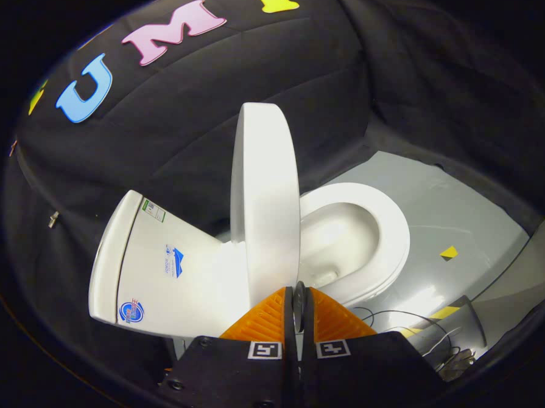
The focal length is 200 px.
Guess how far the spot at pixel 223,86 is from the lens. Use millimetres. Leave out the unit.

600

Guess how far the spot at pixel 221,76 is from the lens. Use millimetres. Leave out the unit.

568

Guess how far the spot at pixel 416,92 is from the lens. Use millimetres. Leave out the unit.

581

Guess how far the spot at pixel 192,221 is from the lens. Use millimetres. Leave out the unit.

1017

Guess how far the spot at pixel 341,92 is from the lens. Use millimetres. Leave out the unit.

755

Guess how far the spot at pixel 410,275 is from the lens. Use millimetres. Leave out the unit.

538

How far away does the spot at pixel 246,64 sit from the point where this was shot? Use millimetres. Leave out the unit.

556

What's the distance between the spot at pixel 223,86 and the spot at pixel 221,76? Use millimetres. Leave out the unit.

48

